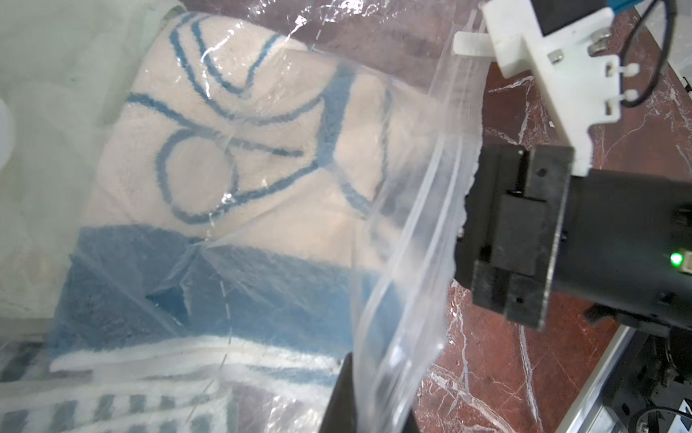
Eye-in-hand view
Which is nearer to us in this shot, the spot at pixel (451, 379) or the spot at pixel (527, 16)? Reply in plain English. The spot at pixel (527, 16), I think.
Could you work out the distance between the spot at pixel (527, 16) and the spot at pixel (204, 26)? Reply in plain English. Looks like 17.2 cm.
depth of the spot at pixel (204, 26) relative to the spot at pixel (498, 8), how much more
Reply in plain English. Around 4.5 cm, I think.
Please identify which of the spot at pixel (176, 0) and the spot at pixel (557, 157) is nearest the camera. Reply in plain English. The spot at pixel (557, 157), it seems.
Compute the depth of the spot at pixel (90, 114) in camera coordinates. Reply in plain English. Depth: 16.7 cm.
